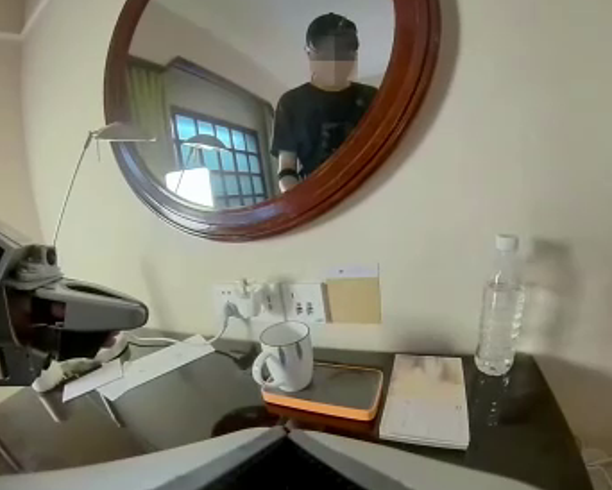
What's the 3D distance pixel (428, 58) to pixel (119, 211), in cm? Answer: 84.0
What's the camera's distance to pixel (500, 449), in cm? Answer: 23.0
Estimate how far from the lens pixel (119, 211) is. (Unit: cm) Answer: 71.4
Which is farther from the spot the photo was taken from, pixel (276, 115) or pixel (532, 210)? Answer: pixel (276, 115)
